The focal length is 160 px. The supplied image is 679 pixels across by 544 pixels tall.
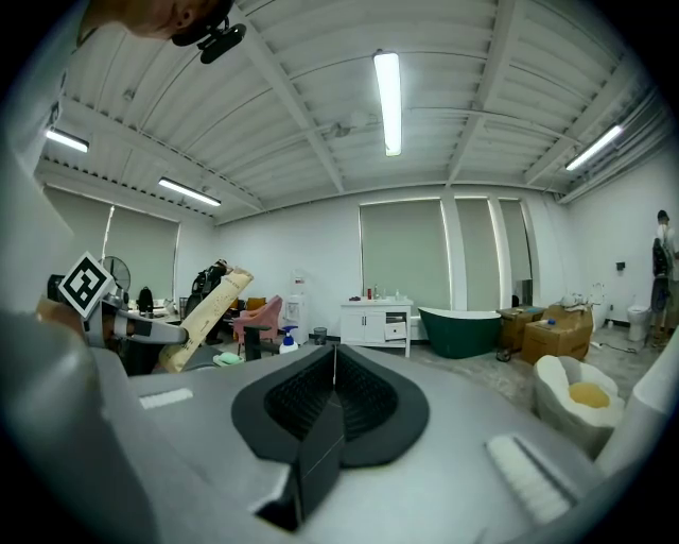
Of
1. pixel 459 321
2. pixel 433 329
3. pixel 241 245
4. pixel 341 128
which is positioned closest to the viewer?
pixel 341 128

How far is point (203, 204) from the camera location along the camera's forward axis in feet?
9.67

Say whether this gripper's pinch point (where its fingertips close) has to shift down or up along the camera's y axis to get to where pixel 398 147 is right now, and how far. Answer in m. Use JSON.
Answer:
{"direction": "up", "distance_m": 1.368}

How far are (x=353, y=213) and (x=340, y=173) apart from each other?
730mm

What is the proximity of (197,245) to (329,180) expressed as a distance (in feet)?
11.87

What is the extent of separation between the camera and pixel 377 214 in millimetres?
2737

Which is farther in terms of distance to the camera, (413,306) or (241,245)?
(241,245)

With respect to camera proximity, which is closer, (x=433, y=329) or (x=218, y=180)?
(x=433, y=329)

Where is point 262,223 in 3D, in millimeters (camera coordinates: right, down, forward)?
(-1652, -998, 3372)

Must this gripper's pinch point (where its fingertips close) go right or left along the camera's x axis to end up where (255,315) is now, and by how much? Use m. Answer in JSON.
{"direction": "left", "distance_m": 1.120}

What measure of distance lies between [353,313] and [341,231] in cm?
148.4

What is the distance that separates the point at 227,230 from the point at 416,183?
442.1 cm

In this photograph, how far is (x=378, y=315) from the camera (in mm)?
2033

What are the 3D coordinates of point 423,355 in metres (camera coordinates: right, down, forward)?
(1.182, 1.177, 1.851)

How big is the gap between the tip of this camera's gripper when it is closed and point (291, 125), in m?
2.20

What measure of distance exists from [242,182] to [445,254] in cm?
368.3

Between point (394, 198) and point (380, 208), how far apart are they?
0.32 m

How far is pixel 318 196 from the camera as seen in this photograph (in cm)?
278.6

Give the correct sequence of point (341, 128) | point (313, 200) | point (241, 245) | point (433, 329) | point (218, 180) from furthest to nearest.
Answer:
point (241, 245)
point (313, 200)
point (218, 180)
point (433, 329)
point (341, 128)

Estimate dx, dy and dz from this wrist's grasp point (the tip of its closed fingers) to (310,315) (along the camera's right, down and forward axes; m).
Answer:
(-0.459, 0.801, 2.727)

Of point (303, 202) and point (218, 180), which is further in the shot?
point (303, 202)

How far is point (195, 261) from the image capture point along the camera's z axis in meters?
3.28

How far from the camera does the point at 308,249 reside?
9.803ft

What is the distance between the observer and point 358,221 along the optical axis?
2.78 m

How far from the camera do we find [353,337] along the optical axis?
2096mm

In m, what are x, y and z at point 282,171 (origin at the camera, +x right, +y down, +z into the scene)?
(-0.849, -1.537, 2.275)

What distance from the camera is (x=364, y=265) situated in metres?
2.71
